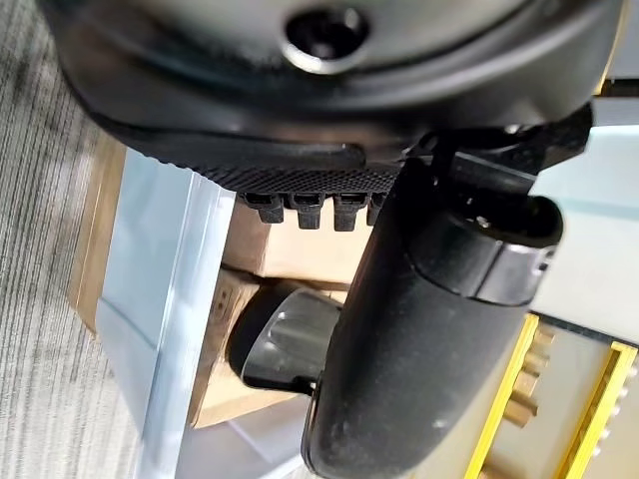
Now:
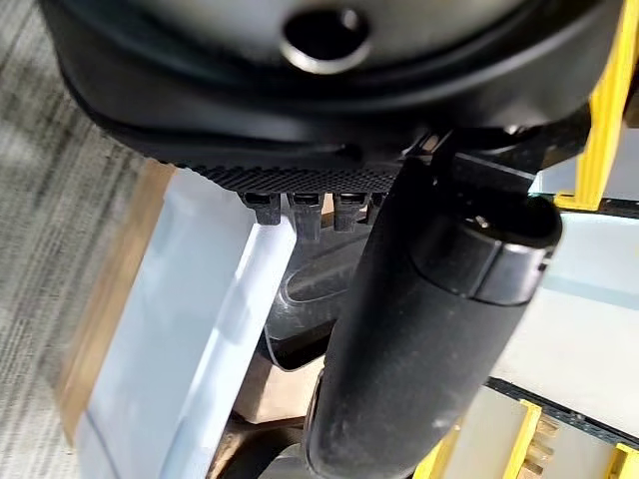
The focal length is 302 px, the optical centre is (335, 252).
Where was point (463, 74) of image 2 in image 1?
on the gripper
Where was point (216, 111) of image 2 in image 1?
on the gripper
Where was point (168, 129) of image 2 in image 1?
on the gripper
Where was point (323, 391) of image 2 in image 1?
on the gripper
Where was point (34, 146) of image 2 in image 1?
out of view
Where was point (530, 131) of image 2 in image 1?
on the gripper
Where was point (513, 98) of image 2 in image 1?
on the gripper
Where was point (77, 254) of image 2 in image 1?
[66, 158]
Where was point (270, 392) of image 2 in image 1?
[277, 253]
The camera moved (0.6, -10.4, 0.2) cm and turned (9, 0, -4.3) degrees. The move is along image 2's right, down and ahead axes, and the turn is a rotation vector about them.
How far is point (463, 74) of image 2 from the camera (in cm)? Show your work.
In image 1: it moves with the camera, so can't triangulate
Depth ≈ 4.4 cm
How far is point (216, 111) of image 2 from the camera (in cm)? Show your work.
In image 1: it moves with the camera, so can't triangulate
Depth ≈ 5.0 cm
